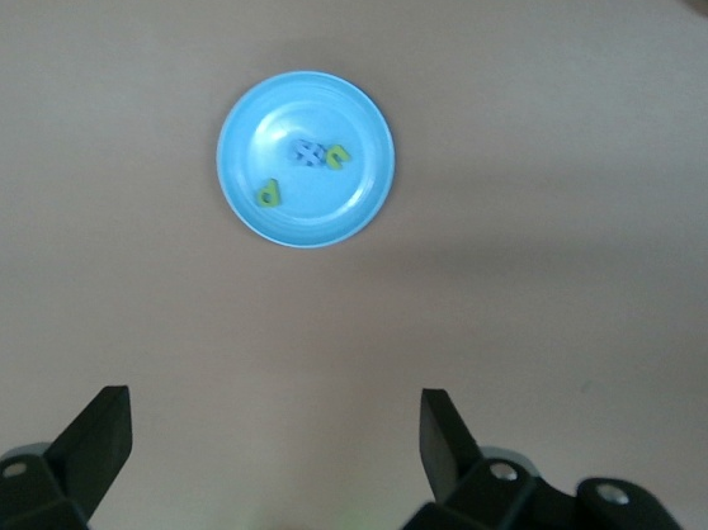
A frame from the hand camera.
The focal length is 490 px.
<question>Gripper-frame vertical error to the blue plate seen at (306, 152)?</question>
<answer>Up 11.7 centimeters.</answer>
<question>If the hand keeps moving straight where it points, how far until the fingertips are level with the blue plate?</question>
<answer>42.1 centimeters.</answer>
